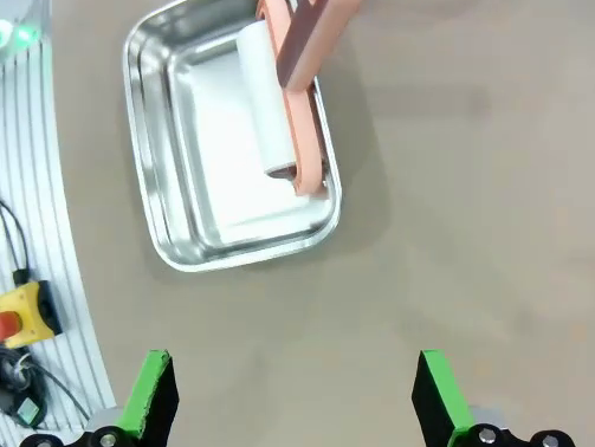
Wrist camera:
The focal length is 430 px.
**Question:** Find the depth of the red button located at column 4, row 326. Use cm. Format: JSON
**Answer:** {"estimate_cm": 44.3}

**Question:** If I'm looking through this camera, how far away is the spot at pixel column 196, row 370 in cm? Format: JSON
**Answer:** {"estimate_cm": 32.5}

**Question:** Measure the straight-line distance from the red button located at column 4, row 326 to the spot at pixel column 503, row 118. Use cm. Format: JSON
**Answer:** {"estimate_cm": 58.2}

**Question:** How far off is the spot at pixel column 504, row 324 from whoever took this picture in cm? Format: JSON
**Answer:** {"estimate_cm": 27.6}

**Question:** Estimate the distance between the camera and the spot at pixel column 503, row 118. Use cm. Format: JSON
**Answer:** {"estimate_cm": 27.5}

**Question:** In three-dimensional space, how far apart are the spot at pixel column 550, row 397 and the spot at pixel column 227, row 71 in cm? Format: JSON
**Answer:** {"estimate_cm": 35.4}

